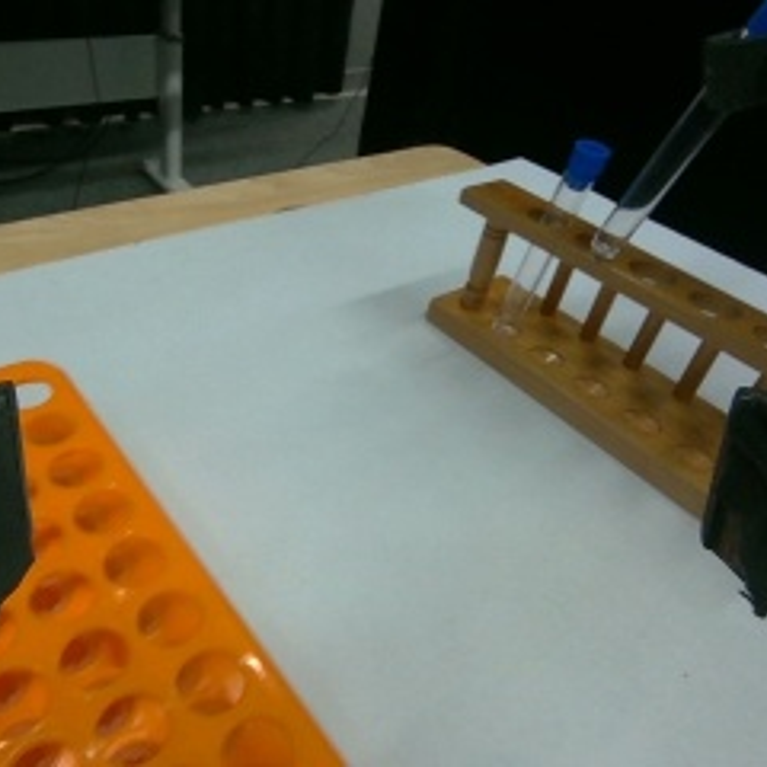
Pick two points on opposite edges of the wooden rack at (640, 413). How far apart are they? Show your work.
True size ~ 9.1 cm
Opposite edges: (646, 477), (737, 297)
Apparent size = sqrt((737 - 646)**2 + (477 - 297)**2) = 202 px
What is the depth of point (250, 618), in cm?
25.2
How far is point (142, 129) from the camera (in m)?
2.254
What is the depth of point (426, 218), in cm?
53.6
